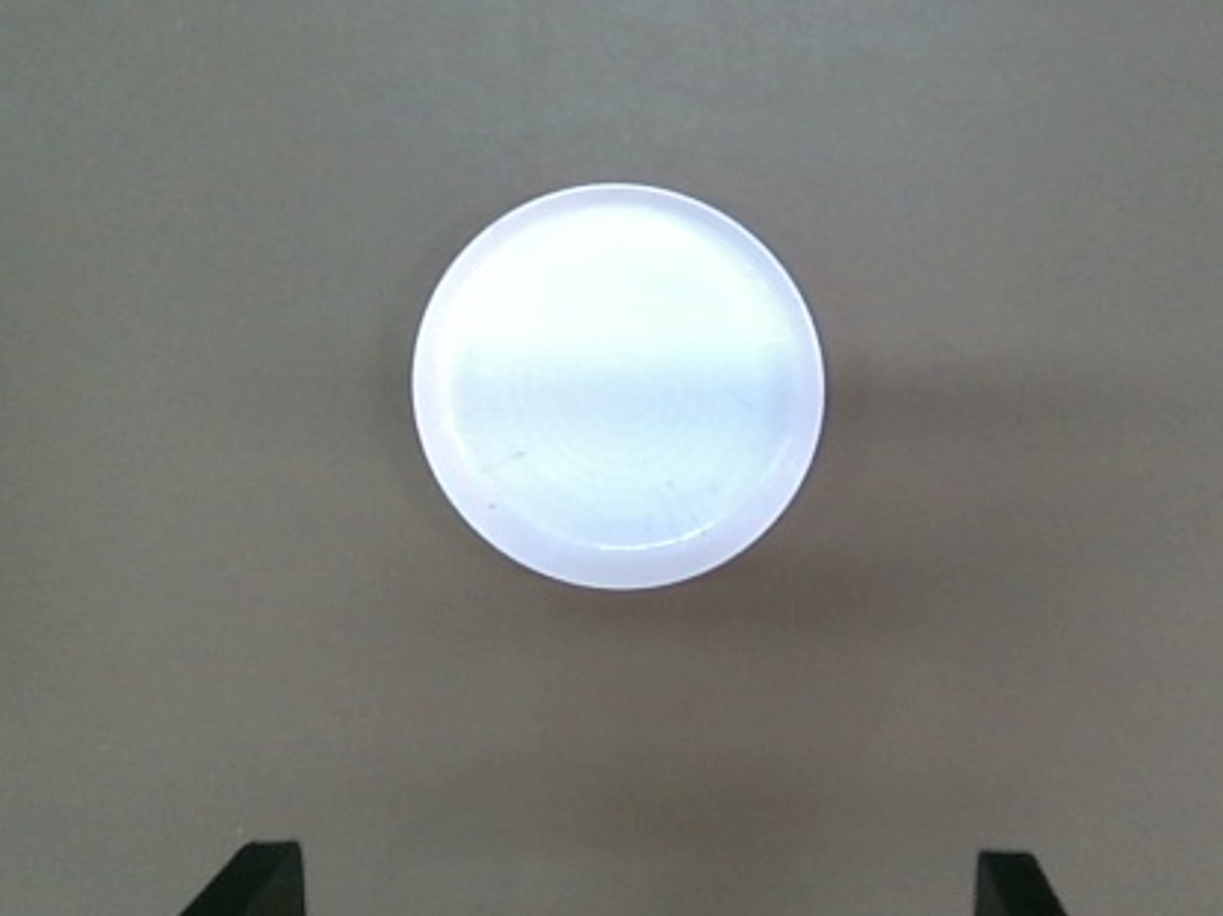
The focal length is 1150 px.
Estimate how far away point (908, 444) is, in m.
0.54
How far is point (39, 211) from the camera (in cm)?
51.2
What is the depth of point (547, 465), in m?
0.54
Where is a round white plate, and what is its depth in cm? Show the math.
Location: (615, 347)
Edges: (415, 385), (822, 385)
Size in the image = 822 - 415 = 407 px
True size ~ 18.5 cm
Distance = focal length * true size / size in the image = 1150 * 18.5 / 407 = 52.3 cm
